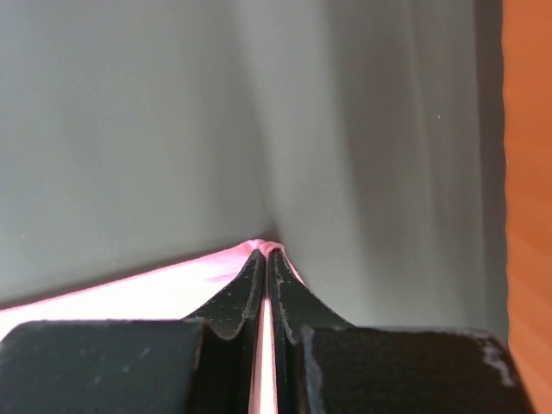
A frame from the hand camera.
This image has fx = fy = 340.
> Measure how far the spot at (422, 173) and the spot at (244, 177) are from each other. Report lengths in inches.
3 in
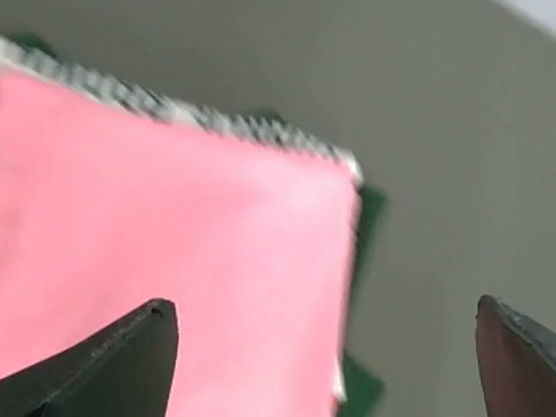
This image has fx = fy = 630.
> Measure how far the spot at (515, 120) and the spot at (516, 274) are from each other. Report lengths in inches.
5 in
